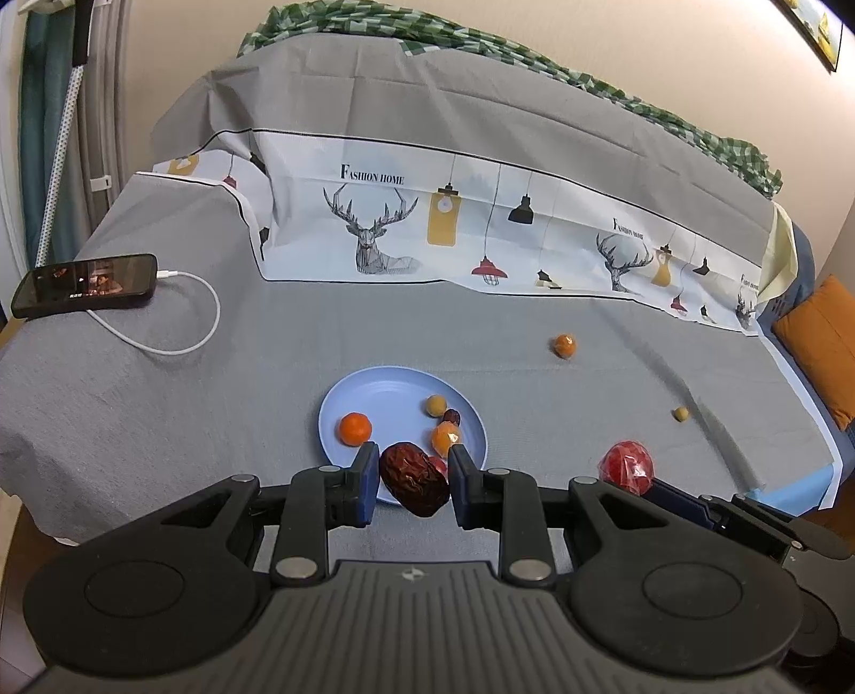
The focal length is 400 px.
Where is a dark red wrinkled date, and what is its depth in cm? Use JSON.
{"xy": [411, 478], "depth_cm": 12.7}
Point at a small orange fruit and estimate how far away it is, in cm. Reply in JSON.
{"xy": [354, 427], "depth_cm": 42.8}
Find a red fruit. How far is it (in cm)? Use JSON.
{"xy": [628, 463], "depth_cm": 17.8}
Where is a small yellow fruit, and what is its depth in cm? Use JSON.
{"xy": [434, 405], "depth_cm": 49.1}
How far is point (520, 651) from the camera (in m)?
0.04
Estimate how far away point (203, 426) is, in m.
0.34
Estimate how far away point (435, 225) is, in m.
0.78
